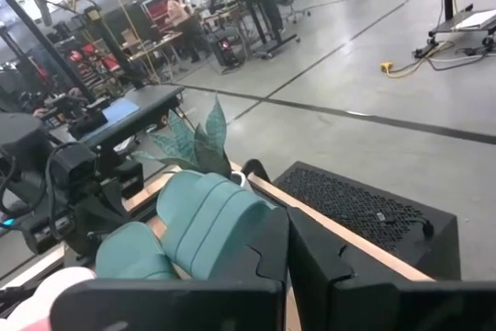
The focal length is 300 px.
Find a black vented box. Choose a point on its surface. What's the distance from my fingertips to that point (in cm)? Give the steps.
Where the fingertips would meet: at (286, 217), depth: about 10.9 cm
Black vented box: at (366, 216), depth: about 83.0 cm
Ahead = object depth - fingertip depth = 83.0 - 10.9 = 72.1 cm
Right of the fingertips: about 29.4 cm
Down from the fingertips: about 12.0 cm
Straight-line distance = sqrt(ahead^2 + right^2 + down^2) = sqrt(72.1^2 + 29.4^2 + 12.0^2) = 78.8 cm
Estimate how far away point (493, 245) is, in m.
1.19
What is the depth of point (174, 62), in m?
5.18
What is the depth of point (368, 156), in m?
1.94
